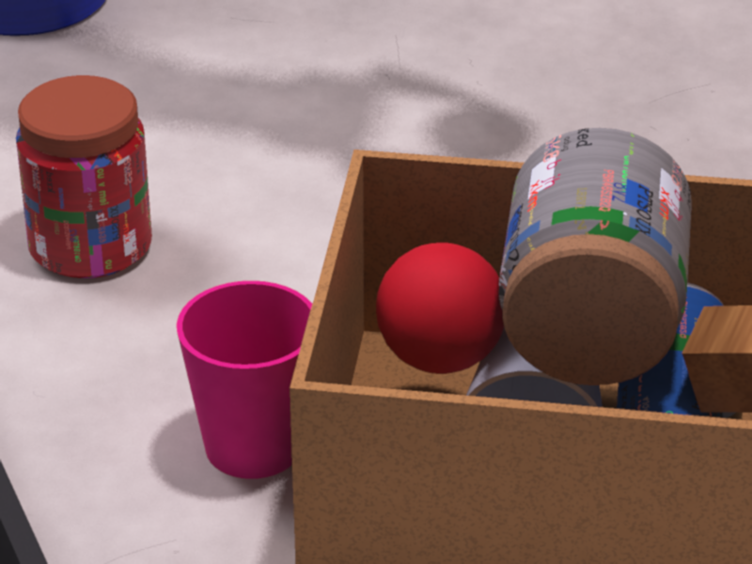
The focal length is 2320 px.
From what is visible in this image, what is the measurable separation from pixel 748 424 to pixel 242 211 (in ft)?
1.430

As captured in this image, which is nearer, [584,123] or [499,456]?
[499,456]

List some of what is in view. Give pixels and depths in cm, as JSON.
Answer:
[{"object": "jar", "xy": [596, 257], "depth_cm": 107.4}]

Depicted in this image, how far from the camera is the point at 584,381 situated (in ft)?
3.677

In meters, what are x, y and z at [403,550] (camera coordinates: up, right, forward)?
(-0.129, 0.013, 1.119)

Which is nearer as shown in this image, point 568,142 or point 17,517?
point 17,517

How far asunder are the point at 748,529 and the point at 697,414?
7.5 cm

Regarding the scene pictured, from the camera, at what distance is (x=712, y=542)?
3.571 feet

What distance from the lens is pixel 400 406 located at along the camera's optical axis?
106.5 centimetres

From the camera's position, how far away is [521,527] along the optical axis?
3.608ft

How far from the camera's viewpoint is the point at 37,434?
4.022 feet

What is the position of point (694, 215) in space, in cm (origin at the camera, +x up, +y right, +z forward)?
(3.5, 16.7, 121.4)

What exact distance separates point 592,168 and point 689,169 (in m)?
0.318

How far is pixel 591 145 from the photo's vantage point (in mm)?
1135

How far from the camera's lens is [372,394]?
1064mm

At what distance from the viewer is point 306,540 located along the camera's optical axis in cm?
112.4

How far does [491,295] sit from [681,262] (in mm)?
105

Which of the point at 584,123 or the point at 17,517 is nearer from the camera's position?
the point at 17,517
